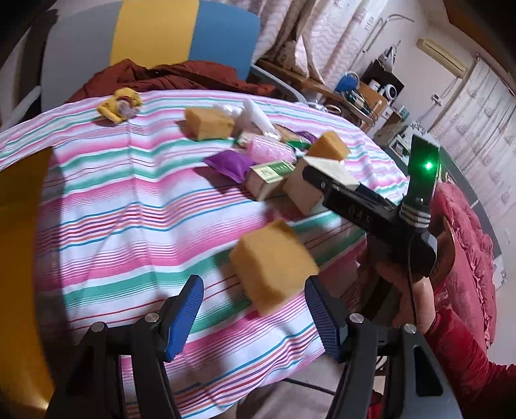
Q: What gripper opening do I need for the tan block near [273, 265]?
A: 6.2 cm, roughly.
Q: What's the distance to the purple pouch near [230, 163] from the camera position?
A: 21.5 cm or so.
